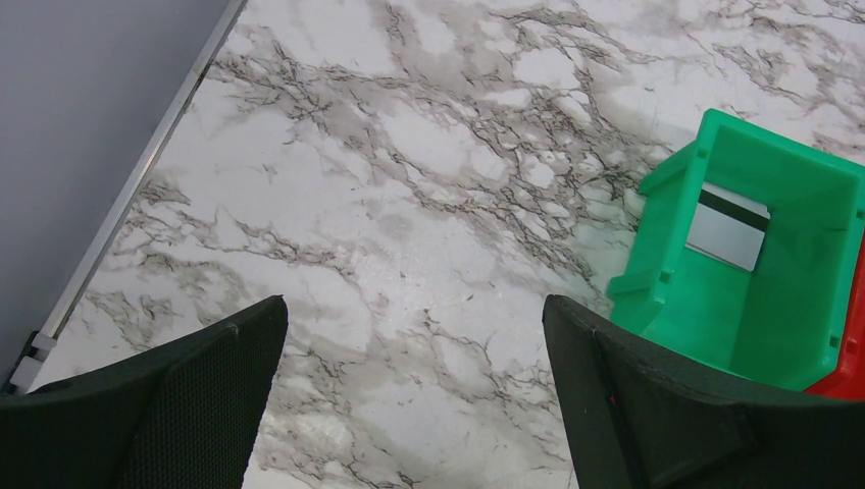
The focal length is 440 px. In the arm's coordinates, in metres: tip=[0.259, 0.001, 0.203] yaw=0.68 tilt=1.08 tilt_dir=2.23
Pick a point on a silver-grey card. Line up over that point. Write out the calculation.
Silver-grey card: pixel (726, 226)
Going straight down, the gripper lands at: (414, 326)
Gap right in the image ≈ 0.255 m
Gap up in the image ≈ 0.079 m
Image right, in the arm's axes = (cos(yaw), sin(yaw)) = (cos(0.68), sin(0.68)) = (0.778, 0.629)
Image up, in the arm's axes = (-sin(yaw), cos(yaw)) = (-0.629, 0.778)
Move = gap right × image right + gap up × image up = 0.255 × (0.778, 0.629) + 0.079 × (-0.629, 0.778) = (0.149, 0.222) m
Target = tip + move = (0.259, 0.001) + (0.149, 0.222) = (0.408, 0.223) m
Distance to move = √(0.149² + 0.222²) = 0.267 m
Lined up before moving (within 0.02 m)? 0.267 ≥ 0.02, so no
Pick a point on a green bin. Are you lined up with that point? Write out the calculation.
Green bin: pixel (786, 306)
Going straight down, the gripper lands at: (414, 326)
Gap right in the image ≈ 0.262 m
Gap up in the image ≈ 0.011 m
Image right, in the arm's axes = (cos(yaw), sin(yaw)) = (cos(0.68), sin(0.68)) = (0.778, 0.629)
Image up, in the arm's axes = (-sin(yaw), cos(yaw)) = (-0.629, 0.778)
Move = gap right × image right + gap up × image up = 0.262 × (0.778, 0.629) + 0.011 × (-0.629, 0.778) = (0.197, 0.173) m
Target = tip + move = (0.259, 0.001) + (0.197, 0.173) = (0.456, 0.174) m
Distance to move = √(0.197² + 0.173²) = 0.262 m
Lined up (within 0.02 m)? 0.262 ≥ 0.02, so no
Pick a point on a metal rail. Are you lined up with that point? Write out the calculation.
Metal rail: pixel (133, 194)
Going straight down, the gripper lands at: (414, 326)
Gap right in the image ≈ -0.226 m
Gap up in the image ≈ 0.104 m
Image right, in the arm's axes = (cos(yaw), sin(yaw)) = (cos(0.68), sin(0.68)) = (0.778, 0.629)
Image up, in the arm's axes = (-sin(yaw), cos(yaw)) = (-0.629, 0.778)
Move = gap right × image right + gap up × image up = -0.226 × (0.778, 0.629) + 0.104 × (-0.629, 0.778) = (-0.241, -0.061) m
Target = tip + move = (0.259, 0.001) + (-0.241, -0.061) = (0.018, -0.060) m
Distance to move = √((-0.241)² + (-0.061)²) = 0.249 m
Lined up (within 0.02 m)? 0.249 ≥ 0.02, so no
